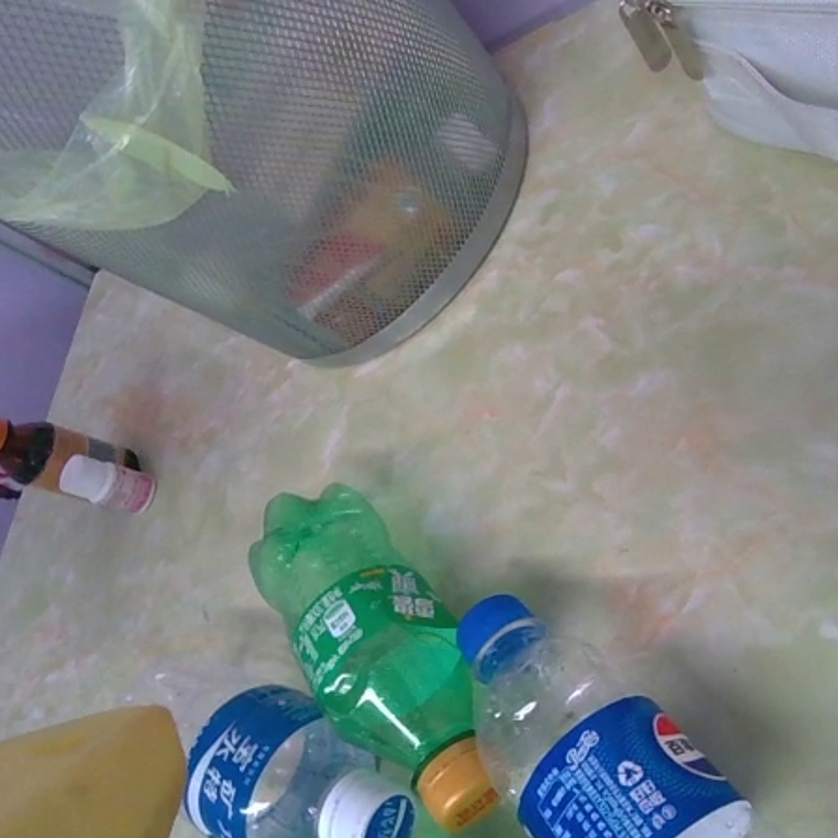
Does shifting the gripper leftward increase its distance from the orange cap near [459, 795]? Answer yes or no. Answer: No.
Should the gripper move down or up in the image if it needs to back off from the blue-capped bottle near [625, 809]? Answer: Up.
For the gripper to distance itself from the blue-capped bottle near [625, 809], does it need to move left or right? Answer: Left.
With the green bottle near [371, 631] as the reference, is the blue-capped bottle near [625, 809] to its left or right in the image? Answer: Right.
